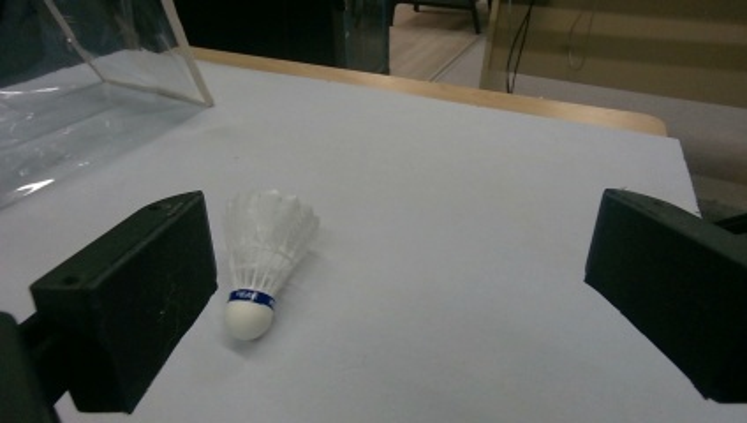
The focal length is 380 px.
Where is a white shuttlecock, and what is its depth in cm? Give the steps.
Position in the image: (270, 224)
Edges: (225, 311), (282, 195)
Size in the image = sqrt((282 - 225)^2 + (311 - 195)^2) = 129 px
Physical size: about 7.1 cm
Depth = focal length * physical size / size in the image = 380 * 7.1 / 129 = 20.9 cm
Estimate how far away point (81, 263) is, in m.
0.06
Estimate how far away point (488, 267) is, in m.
0.25
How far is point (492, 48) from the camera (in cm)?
149.3
